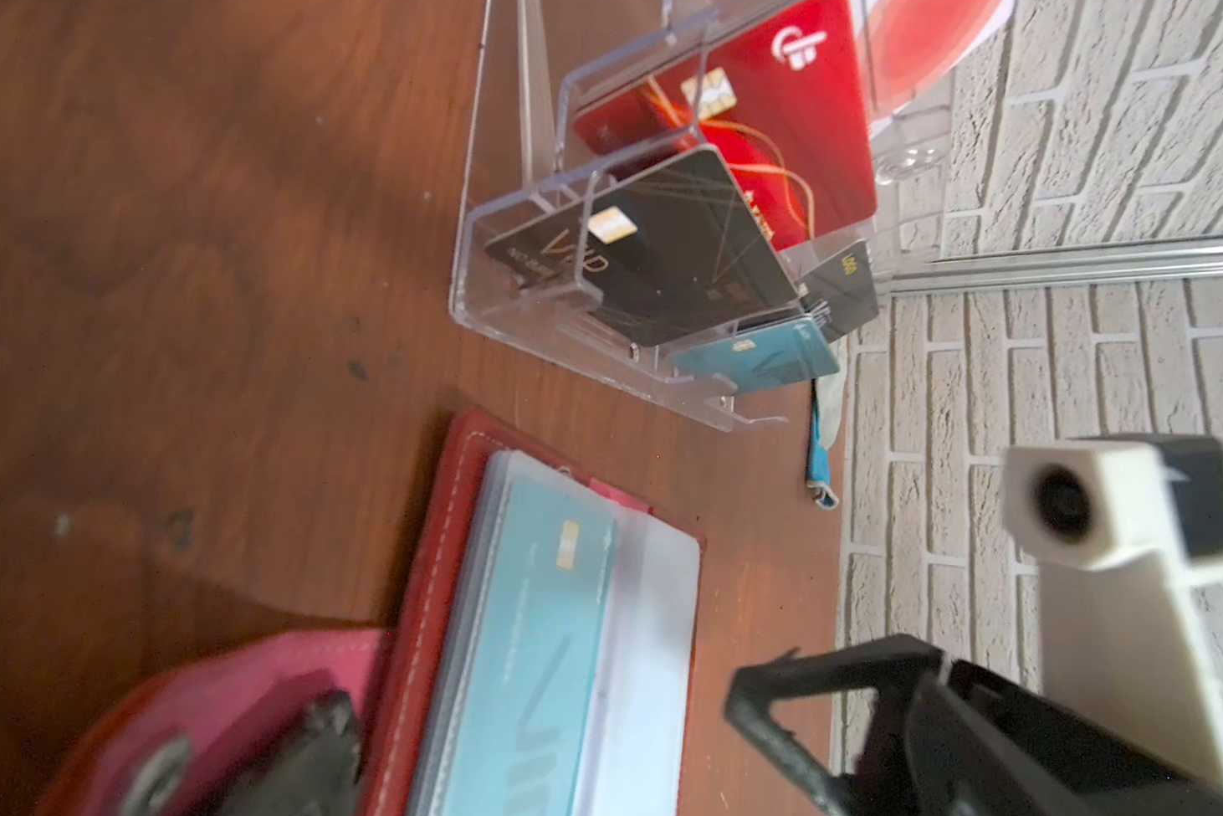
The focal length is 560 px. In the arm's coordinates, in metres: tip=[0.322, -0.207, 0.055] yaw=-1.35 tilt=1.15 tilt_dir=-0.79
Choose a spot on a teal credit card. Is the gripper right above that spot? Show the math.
Teal credit card: pixel (502, 815)
Where the gripper would land: (469, 674)
Offset right in the picture ≈ 0.010 m
Offset up in the picture ≈ -0.031 m
Picture right, in the arm's axes = (cos(yaw), sin(yaw)) = (cos(-1.35), sin(-1.35)) = (0.219, -0.976)
Picture up, in the arm's axes = (-sin(yaw), cos(yaw)) = (0.976, 0.219)
Move = offset right × picture right + offset up × picture up = 0.010 × (0.219, -0.976) + (-0.031) × (0.976, 0.219) = (-0.028, -0.017) m
New position = tip + move = (0.322, -0.207) + (-0.028, -0.017) = (0.294, -0.224) m
Length of the move = √((-0.028)² + (-0.017)²) = 0.033 m
Lined up (within 0.02 m)? 0.033 ≥ 0.02, so no
